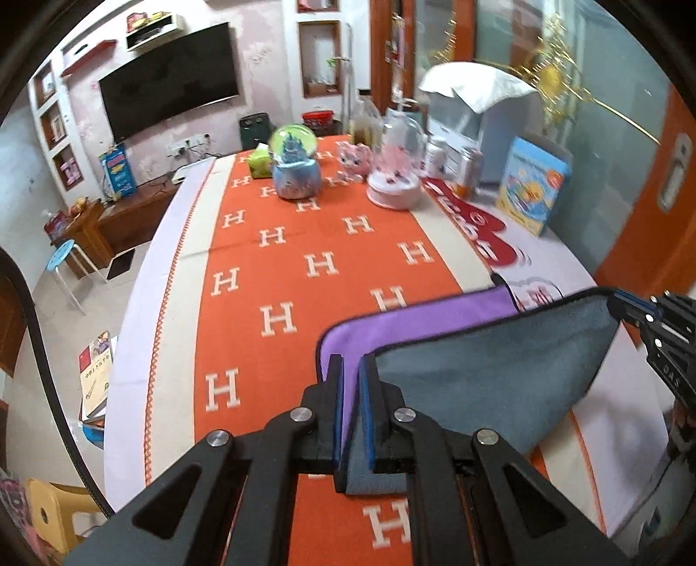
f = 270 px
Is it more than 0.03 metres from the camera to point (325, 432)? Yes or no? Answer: yes
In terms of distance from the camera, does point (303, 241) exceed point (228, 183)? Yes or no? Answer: no
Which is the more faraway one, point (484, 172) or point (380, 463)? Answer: point (484, 172)
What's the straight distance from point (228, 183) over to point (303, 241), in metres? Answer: 0.35 metres
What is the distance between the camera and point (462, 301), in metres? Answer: 0.34 metres
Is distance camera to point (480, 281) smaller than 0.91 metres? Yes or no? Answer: yes
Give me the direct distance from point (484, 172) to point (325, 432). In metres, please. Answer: 0.65 metres
